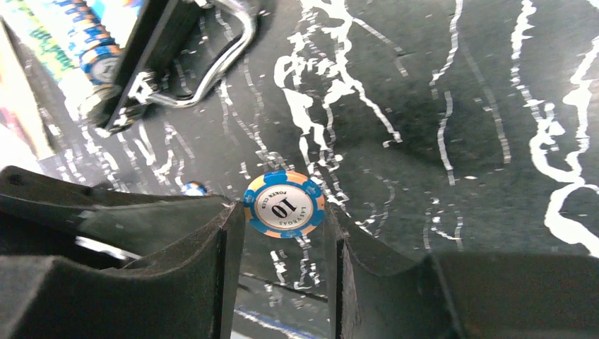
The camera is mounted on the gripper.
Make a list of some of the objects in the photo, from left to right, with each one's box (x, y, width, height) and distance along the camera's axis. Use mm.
1. stack of poker chips: [25, 0, 96, 85]; 220 mm
2. black case with metal latch: [82, 0, 175, 136]; 189 mm

